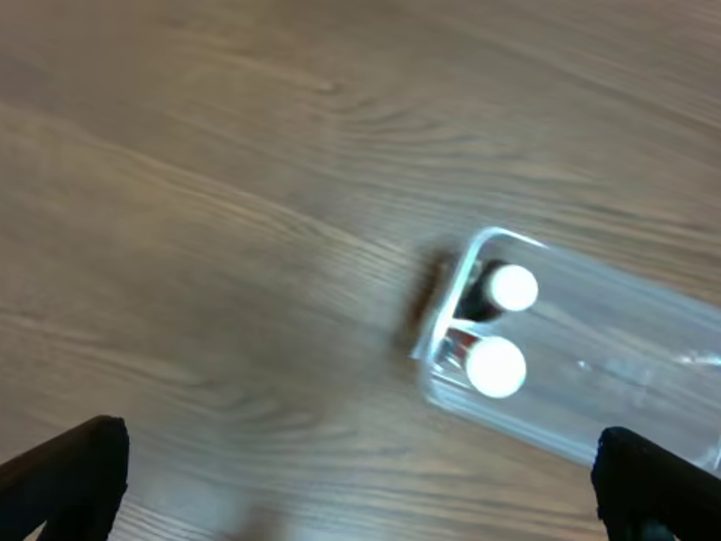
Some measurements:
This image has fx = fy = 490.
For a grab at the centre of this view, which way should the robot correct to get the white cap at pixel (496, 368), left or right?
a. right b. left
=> a
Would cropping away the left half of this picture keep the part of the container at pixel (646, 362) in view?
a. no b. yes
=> b
